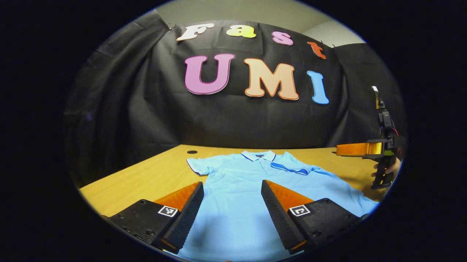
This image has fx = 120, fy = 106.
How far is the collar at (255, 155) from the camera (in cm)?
54.0
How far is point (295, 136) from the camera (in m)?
0.645
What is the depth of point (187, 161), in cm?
39.0
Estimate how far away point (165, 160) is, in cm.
39.1
